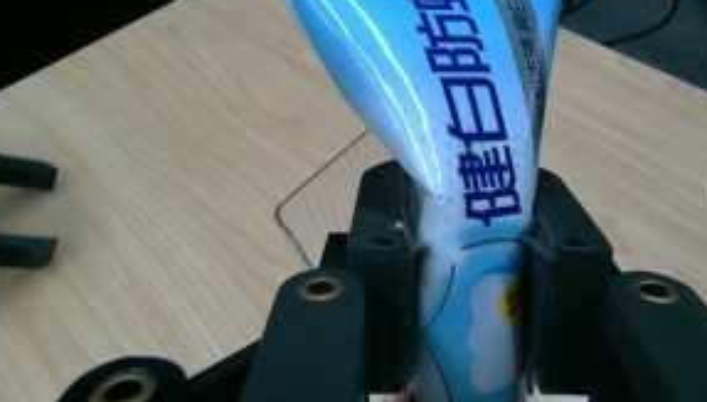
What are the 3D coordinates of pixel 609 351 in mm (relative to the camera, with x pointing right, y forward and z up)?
(35, 69, -20)

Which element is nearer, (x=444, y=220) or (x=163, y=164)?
(x=444, y=220)

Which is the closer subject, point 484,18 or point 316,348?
point 316,348

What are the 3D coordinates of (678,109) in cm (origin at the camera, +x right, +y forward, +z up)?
(25.2, 38.8, 7.1)

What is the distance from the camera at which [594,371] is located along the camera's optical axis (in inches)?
2.95

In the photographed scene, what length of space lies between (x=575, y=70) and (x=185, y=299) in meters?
0.347

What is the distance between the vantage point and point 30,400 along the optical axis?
13.04 inches

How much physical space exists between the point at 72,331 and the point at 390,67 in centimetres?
34.0

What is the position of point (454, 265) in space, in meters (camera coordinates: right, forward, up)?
(0.016, 0.082, -0.010)

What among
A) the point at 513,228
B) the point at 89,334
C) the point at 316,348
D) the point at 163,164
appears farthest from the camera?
the point at 163,164

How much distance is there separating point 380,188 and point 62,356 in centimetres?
32.1

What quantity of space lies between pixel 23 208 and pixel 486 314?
432 millimetres

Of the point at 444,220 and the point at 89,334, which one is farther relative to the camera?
the point at 89,334

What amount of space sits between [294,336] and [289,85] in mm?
422

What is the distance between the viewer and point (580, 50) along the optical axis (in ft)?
1.455

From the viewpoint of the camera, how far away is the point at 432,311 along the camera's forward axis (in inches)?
3.30

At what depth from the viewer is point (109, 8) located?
0.741 m

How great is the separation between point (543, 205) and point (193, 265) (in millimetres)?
317

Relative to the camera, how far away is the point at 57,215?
0.415 m

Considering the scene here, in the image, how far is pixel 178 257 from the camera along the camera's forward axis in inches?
14.79

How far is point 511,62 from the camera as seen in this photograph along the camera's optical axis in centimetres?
8.6

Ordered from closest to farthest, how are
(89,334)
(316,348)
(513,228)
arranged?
(316,348), (513,228), (89,334)

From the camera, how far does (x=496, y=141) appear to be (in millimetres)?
83
